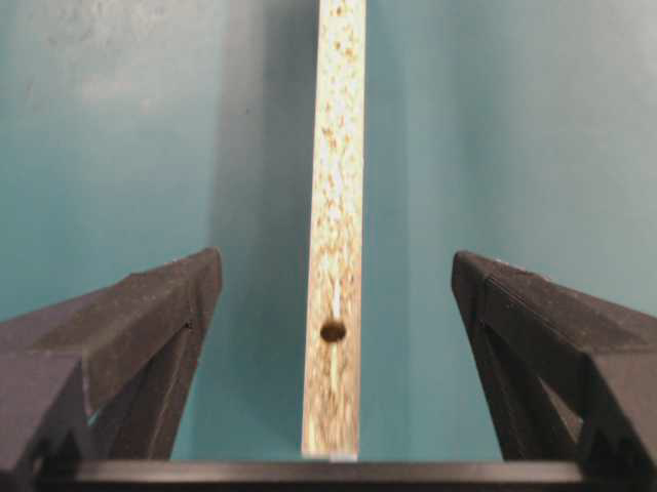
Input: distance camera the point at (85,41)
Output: 26.9 centimeters.
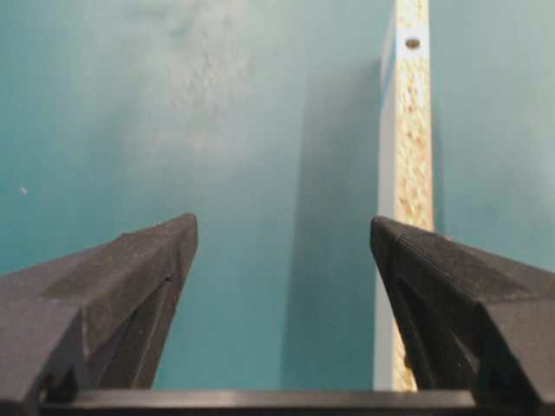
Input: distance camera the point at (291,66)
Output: 31.0 centimeters.
